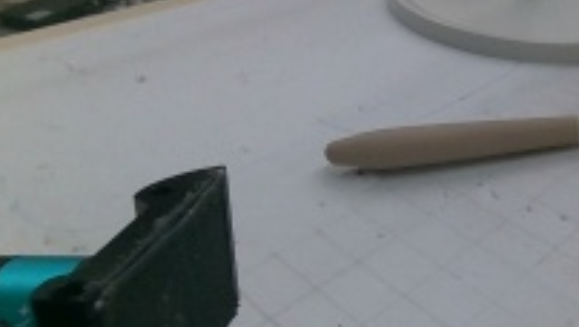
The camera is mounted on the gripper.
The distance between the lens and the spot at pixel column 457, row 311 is 20.5 cm.
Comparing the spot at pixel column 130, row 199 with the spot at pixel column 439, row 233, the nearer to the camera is the spot at pixel column 439, row 233.
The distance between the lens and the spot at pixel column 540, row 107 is 31.4 cm.
